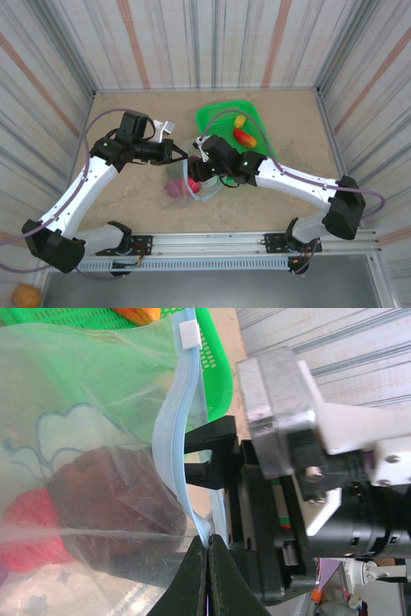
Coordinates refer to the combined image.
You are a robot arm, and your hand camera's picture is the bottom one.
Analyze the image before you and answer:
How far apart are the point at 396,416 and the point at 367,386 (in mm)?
657

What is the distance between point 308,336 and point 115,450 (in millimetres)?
580

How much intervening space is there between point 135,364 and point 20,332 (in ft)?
0.447

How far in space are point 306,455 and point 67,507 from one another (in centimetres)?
29.6

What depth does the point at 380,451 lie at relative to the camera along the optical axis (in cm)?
7.4

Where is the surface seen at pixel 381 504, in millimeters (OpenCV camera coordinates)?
(103, 25, 143)

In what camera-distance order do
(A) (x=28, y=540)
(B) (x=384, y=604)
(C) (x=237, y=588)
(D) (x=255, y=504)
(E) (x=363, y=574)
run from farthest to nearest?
(B) (x=384, y=604) > (E) (x=363, y=574) > (A) (x=28, y=540) > (D) (x=255, y=504) > (C) (x=237, y=588)

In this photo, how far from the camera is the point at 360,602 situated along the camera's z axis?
2.280 m

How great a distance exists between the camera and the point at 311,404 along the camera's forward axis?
3.23 inches

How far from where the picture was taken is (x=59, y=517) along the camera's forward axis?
0.949ft

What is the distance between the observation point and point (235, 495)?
0.566 ft

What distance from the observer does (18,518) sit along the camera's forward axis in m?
0.261

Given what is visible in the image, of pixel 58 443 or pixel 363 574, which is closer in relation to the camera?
pixel 58 443

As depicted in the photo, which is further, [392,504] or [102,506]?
[102,506]

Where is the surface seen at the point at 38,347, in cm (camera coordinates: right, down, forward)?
(-18.5, -12.6, 27.8)

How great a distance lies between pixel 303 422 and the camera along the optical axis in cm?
8.2

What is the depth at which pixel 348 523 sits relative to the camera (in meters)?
0.138
